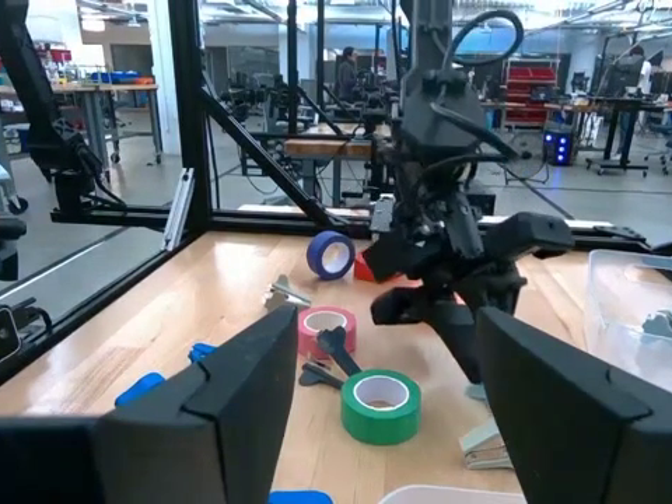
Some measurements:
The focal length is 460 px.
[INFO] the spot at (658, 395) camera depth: 6.2 cm
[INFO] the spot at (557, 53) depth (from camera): 434.0 cm
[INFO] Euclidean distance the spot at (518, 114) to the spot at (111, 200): 438.7 cm
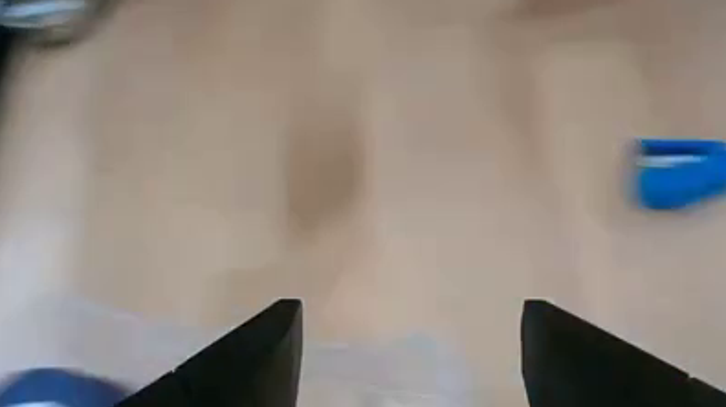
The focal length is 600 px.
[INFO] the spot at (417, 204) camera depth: 29.3 cm
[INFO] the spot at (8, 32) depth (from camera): 47.2 cm
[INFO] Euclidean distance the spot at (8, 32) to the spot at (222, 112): 24.0 cm
